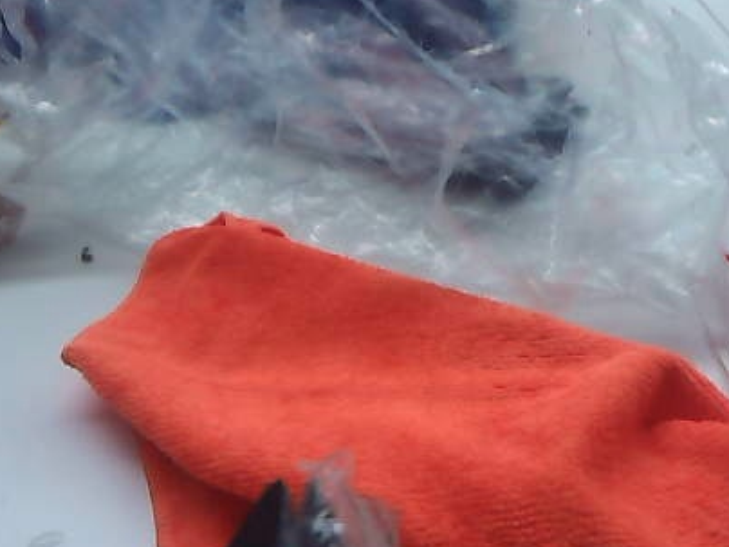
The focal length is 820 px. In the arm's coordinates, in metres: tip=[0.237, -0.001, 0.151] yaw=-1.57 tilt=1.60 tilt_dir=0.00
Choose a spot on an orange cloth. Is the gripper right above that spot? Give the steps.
Orange cloth: pixel (507, 441)
Where the gripper would land: below the image
Offset right in the image: about 0.034 m
Offset up in the image: about 0.099 m
Image right, in the arm's axes = (cos(yaw), sin(yaw)) = (cos(-1.57), sin(-1.57)) = (0.001, -1.000)
Image up, in the arm's axes = (-sin(yaw), cos(yaw)) = (1.000, 0.001)
Move = offset right * image right + offset up * image up = 0.034 * (0.001, -1.000) + 0.099 * (1.000, 0.001) = (0.099, -0.034) m
New position = tip + move = (0.237, -0.001) + (0.099, -0.034) = (0.336, -0.035) m
Length of the move = sqrt(0.099^2 + (-0.034)^2) = 0.105 m
Lined up (within 0.02 m)? 0.105 >= 0.02, so no
